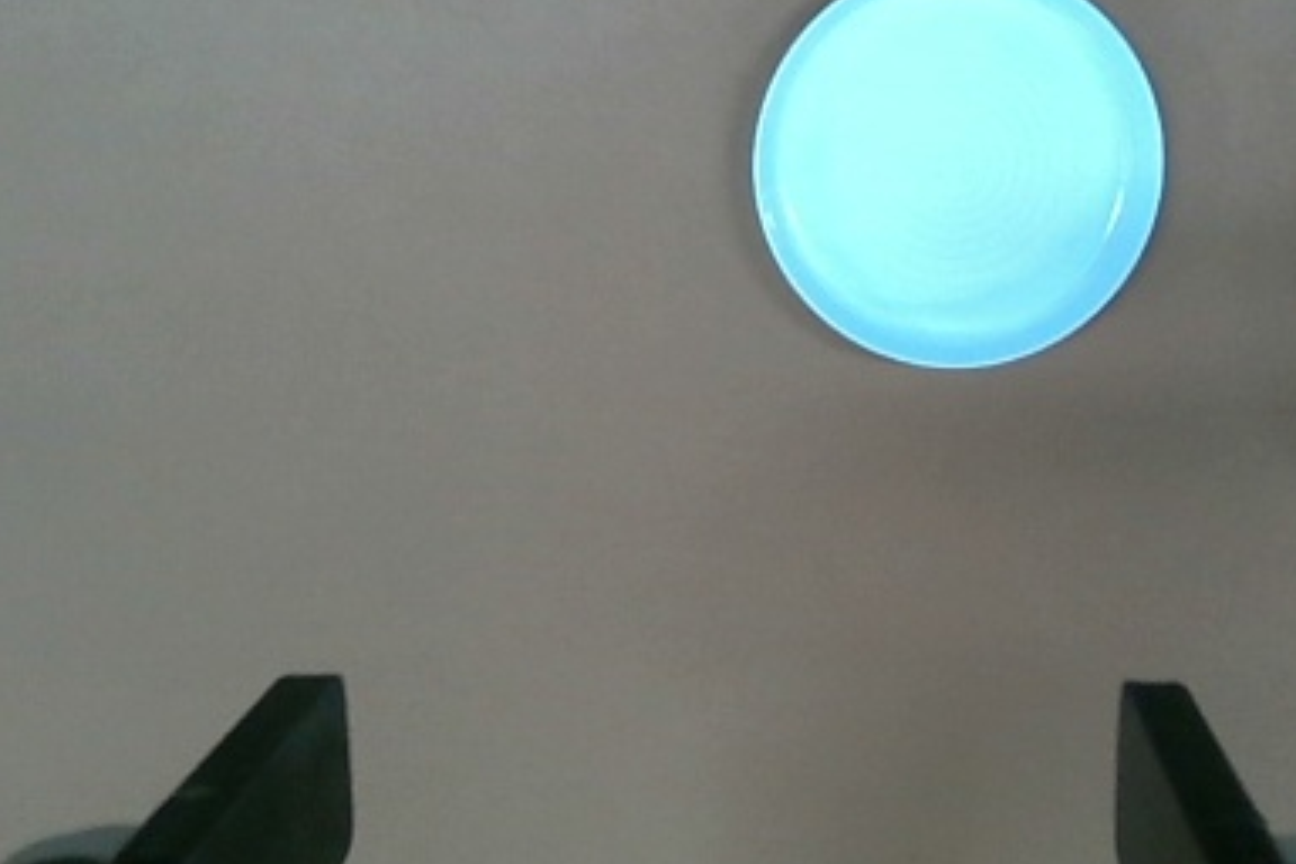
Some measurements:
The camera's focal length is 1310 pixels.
Depth of the blue plate seen at (956, 160) from the viewer? No need to be exact. -> Roughly 606 mm.
80 mm: is the blue plate seen at (956, 160) wider than that? Yes or no? -> Yes.
